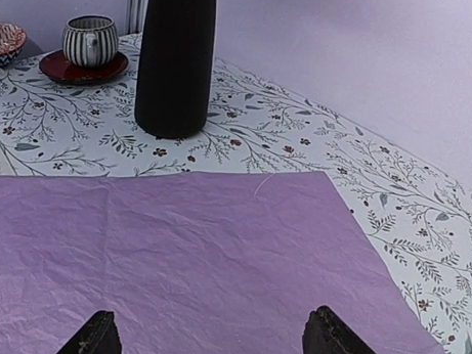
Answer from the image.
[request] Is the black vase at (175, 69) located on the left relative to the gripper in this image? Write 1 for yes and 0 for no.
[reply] 1
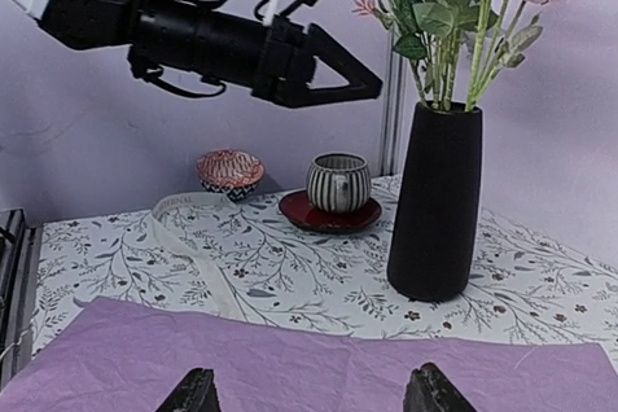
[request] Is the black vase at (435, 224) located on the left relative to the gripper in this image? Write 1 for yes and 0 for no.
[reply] 0
